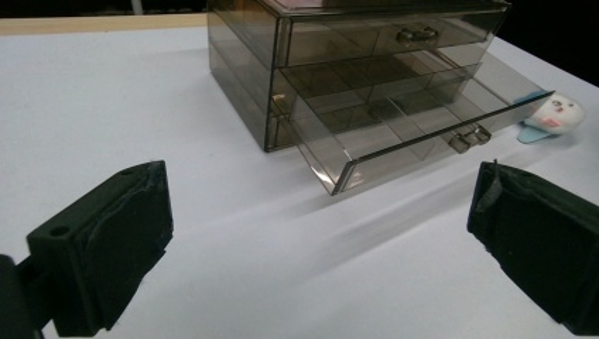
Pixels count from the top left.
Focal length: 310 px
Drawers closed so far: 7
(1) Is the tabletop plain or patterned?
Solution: Plain white
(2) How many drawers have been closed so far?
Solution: 7 drawers
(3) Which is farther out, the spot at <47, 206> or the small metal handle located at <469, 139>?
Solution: the small metal handle located at <469, 139>
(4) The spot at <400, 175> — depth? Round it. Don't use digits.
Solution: twenty-four centimetres
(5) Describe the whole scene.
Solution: A translucent grey-brown drawer organizer sits on a white tabletop with its lower drawer open. A small white plush toy with a face and some light blue lies to the right of it. Two black gripper fingers reach in from the left and right edges, and the background is dark.
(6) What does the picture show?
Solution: A robot gripper's two black fingers face a translucent smoky drawer unit with its lower drawer pulled open on a white table.
